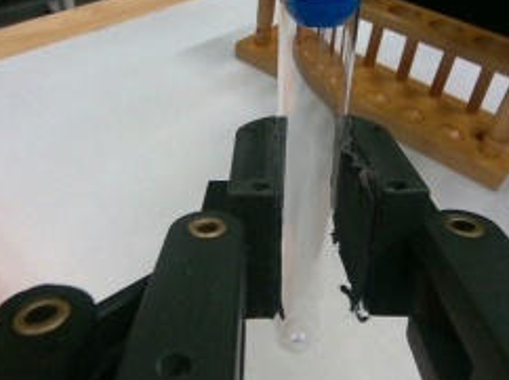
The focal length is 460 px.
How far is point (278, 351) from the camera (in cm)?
20.7
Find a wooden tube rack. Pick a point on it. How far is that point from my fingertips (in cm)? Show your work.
Where the fingertips would meet: pixel (303, 171), depth ~ 11.4 cm
Wooden tube rack: pixel (474, 139), depth ~ 32.1 cm
Forward = object depth - fingertip depth = 32.1 - 11.4 = 20.7 cm
Right of the fingertips ~ 13.8 cm
Down from the fingertips ~ -0.9 cm
Distance = sqrt(forward**2 + right**2 + down**2) = sqrt(20.7**2 + 13.8**2 + (-0.9)**2) = 24.9 cm
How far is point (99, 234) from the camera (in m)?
0.250
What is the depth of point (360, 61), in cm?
39.3
